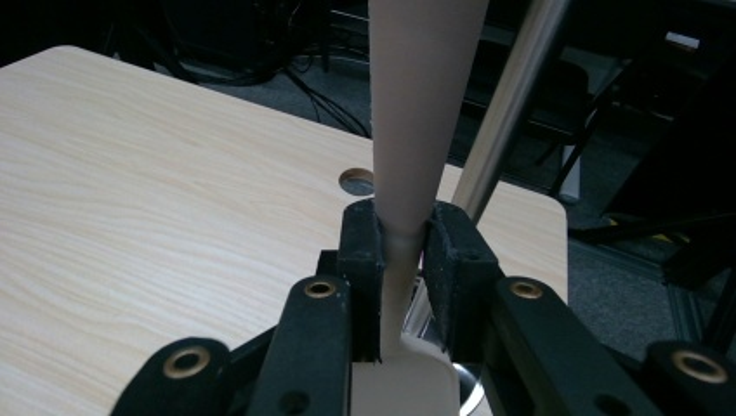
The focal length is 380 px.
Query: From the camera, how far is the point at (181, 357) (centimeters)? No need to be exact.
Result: 6
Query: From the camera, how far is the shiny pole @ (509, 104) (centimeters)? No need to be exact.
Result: 15
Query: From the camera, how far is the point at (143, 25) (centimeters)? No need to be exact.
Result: 151
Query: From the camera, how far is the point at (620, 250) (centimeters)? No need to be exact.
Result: 127
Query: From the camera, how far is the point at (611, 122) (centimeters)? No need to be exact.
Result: 183
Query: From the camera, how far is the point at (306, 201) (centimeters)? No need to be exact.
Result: 44
